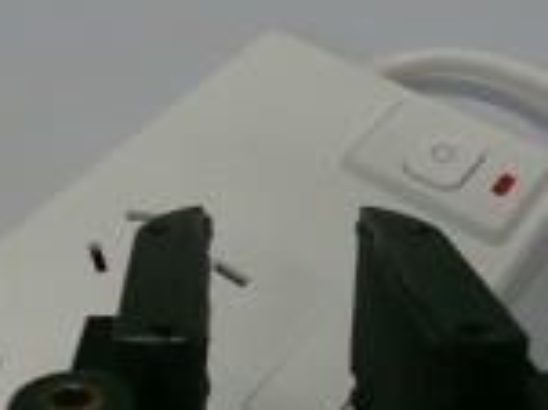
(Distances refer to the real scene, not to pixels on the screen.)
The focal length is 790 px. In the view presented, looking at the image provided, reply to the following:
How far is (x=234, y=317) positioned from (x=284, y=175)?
3.8 centimetres

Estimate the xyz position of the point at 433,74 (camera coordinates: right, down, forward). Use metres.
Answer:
(0.046, -0.038, 0.234)

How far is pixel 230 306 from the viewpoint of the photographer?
0.147 metres

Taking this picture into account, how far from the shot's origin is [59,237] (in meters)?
0.158

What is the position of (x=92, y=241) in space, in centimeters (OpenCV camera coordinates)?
(-3.7, 0.7, 15.7)

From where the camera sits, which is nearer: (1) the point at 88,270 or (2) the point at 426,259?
(2) the point at 426,259

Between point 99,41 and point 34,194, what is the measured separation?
0.066 m

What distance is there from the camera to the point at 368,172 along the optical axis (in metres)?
0.171

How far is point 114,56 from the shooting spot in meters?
0.238

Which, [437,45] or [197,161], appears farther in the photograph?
[437,45]

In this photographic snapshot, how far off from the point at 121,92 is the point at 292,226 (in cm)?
9.0

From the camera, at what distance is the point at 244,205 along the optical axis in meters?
0.164

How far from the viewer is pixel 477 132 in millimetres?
180

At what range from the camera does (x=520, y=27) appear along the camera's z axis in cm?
25.1

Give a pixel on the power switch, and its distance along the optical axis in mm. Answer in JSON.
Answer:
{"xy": [459, 172], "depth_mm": 169}

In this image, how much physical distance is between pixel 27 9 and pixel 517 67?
15.3 cm

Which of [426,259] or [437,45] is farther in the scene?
[437,45]

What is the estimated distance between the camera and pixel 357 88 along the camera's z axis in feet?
0.627
